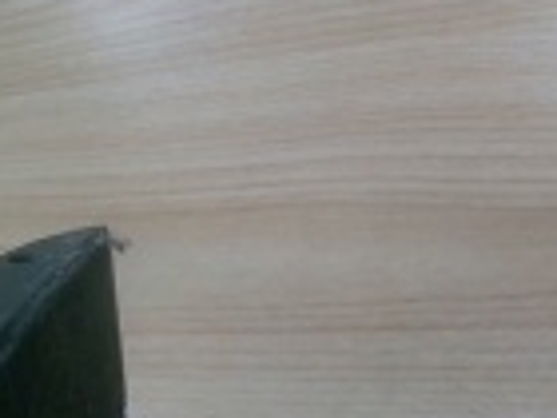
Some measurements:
* **farther from camera (pixel (216, 157) vs pixel (551, 141)):** pixel (216, 157)
* **farther from camera (pixel (368, 336) vs pixel (328, 97)):** pixel (328, 97)
* **farther from camera (pixel (276, 209) vs pixel (5, 105)):** pixel (5, 105)
* **camera-to-pixel (364, 129) distance (centimeters):** 16.0
* **est. distance pixel (216, 157) to pixel (5, 105) (centimeters):** 6.2
